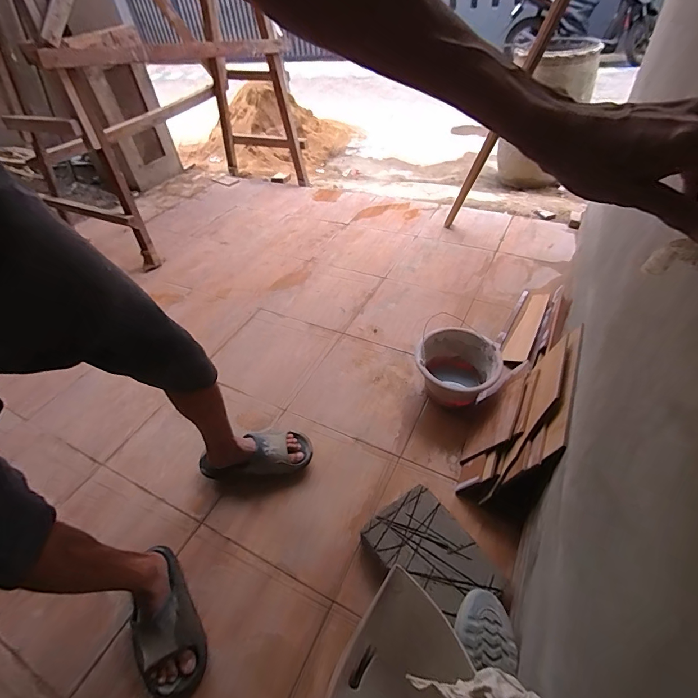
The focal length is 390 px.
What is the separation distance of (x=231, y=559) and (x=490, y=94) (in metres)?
1.053

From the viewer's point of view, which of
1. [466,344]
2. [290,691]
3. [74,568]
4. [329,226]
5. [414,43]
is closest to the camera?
[414,43]

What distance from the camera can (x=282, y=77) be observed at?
244.1cm

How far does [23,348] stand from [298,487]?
2.421ft

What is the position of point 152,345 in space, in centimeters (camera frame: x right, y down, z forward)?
(-32.6, -0.5, 64.9)

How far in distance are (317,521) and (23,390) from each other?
3.890ft

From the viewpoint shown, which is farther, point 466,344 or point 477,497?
point 466,344

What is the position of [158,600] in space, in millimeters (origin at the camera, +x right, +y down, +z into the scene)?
(-406, 536, 834)

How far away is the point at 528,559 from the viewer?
82.7 cm

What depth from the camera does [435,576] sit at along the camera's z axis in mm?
843

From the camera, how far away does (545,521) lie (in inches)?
30.32

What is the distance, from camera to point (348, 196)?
2517 millimetres

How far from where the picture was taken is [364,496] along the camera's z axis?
3.470 ft

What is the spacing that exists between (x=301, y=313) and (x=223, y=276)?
0.563 meters

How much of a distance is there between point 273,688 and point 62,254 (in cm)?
88.5

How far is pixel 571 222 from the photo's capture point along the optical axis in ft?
6.553

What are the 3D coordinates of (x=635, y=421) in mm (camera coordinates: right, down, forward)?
(344, 87, 469)

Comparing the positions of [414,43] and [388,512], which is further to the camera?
[388,512]

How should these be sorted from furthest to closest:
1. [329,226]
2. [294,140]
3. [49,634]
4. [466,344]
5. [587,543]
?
[294,140], [329,226], [466,344], [49,634], [587,543]

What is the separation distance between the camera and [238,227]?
7.424 feet

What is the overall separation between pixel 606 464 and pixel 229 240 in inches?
82.35

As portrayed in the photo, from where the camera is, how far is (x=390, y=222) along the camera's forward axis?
2.167 m

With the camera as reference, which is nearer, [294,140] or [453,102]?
[453,102]
